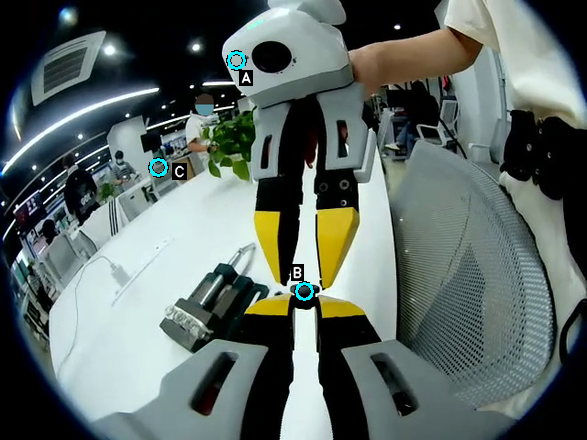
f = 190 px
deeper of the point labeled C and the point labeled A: point labeled C
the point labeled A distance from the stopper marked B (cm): 14.5
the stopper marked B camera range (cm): 11.2
